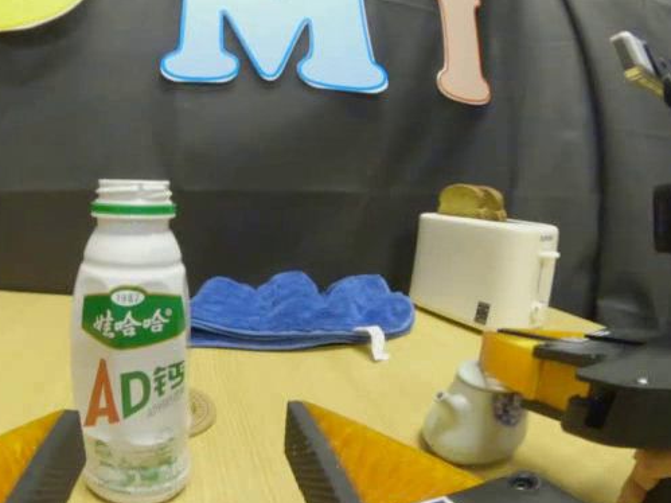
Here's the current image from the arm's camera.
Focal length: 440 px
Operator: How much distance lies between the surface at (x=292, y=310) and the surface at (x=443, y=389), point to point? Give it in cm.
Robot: approx 20.8 centimetres
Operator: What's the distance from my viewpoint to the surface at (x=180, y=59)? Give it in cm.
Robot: The surface at (x=180, y=59) sits about 56.8 centimetres away.
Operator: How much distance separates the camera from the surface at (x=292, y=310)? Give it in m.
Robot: 0.507 metres or so.
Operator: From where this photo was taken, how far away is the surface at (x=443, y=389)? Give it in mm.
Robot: About 412 millimetres from the camera.
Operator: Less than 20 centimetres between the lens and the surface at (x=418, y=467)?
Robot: yes
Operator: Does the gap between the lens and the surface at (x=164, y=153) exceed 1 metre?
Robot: no
